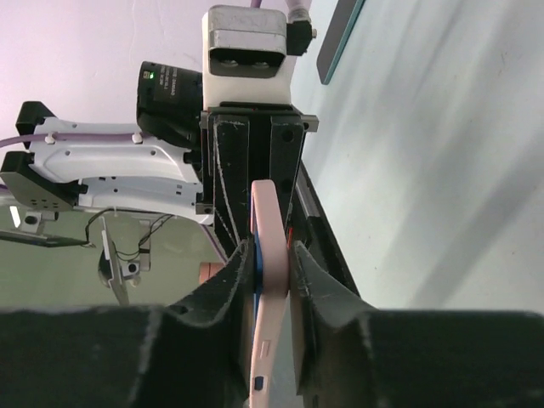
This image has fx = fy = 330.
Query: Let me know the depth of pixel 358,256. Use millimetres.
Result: The distance from the camera to pixel 358,256 is 382 millimetres.
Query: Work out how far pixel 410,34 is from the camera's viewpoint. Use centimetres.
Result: From the lens, pixel 410,34 is about 32.3 centimetres away.
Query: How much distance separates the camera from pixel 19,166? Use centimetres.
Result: From the viewpoint of this photo, pixel 19,166 is 34.6 centimetres away.
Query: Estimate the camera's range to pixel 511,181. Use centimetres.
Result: Relative to the camera, pixel 511,181 sits at a depth of 20.7 centimetres.
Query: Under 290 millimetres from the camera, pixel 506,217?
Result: Yes.
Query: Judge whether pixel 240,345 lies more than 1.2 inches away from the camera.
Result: Yes.
